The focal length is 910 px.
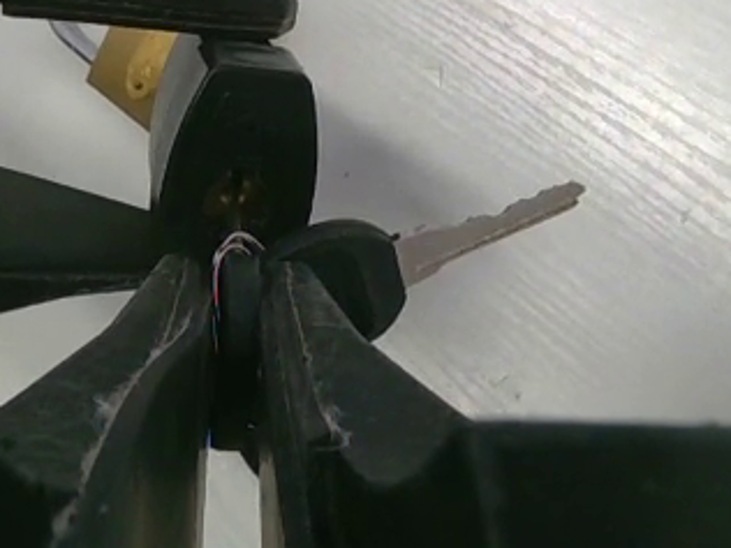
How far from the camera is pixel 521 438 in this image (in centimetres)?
3.5

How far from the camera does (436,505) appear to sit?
4.1 centimetres

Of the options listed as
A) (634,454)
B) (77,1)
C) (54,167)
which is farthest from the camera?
(54,167)

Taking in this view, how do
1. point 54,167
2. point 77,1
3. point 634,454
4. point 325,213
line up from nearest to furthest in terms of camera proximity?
point 634,454, point 77,1, point 325,213, point 54,167

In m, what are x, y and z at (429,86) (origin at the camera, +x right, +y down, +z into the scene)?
(0.020, -0.061, 0.293)

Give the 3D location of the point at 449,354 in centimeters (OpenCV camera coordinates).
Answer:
(2.5, 2.4, 28.8)

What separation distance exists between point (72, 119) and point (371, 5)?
0.126 metres

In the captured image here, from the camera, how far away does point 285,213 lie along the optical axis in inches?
7.06

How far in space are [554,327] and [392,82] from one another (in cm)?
9.2

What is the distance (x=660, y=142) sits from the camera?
10.61 inches

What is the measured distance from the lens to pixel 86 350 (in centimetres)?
9.8

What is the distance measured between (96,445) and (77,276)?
0.126 metres

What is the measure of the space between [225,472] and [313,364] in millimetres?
228

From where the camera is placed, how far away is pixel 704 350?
0.867ft

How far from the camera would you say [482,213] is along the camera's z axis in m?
0.286

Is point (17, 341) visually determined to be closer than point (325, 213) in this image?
No

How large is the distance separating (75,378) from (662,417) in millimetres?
211

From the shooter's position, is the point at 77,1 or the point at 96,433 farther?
the point at 77,1

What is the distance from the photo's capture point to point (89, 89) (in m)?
0.338

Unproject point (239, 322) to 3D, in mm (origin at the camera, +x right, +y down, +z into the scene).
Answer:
(-17, 7, 125)

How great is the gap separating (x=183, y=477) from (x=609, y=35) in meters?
0.215

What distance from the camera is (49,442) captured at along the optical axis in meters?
0.072

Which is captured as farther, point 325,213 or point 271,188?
point 325,213
